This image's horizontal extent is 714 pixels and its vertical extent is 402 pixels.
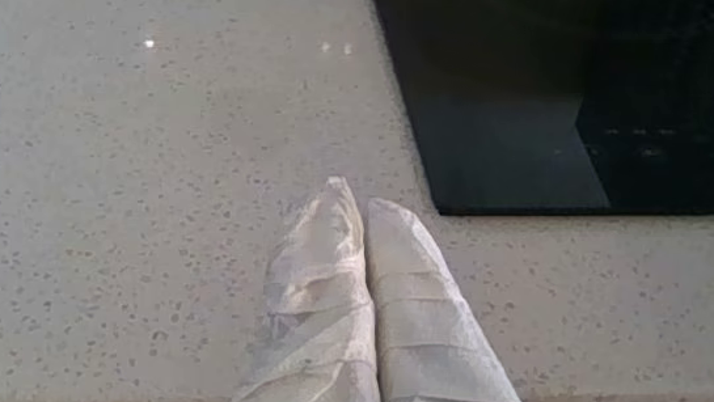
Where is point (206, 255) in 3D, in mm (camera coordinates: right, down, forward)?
(-64, 23, 354)

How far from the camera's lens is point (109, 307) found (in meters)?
0.325

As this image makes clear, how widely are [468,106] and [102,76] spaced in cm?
19.6

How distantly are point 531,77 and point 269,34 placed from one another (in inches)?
5.99

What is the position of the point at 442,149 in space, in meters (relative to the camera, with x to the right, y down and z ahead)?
(0.040, -0.024, 0.429)

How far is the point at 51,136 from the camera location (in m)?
0.407

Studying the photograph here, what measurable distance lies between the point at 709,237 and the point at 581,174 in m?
0.064

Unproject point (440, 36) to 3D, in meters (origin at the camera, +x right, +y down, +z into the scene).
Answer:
(0.048, -0.097, 0.522)

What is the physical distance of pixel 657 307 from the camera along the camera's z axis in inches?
14.38

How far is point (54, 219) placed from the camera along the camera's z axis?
361 millimetres

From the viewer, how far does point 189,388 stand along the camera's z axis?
29.8 centimetres

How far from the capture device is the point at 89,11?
20.03 inches

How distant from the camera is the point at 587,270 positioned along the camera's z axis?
37.7 cm

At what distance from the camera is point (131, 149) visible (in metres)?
0.406

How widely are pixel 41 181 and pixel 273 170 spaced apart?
0.107 metres

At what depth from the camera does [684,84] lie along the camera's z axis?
0.507 metres

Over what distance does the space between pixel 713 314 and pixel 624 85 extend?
0.173 metres
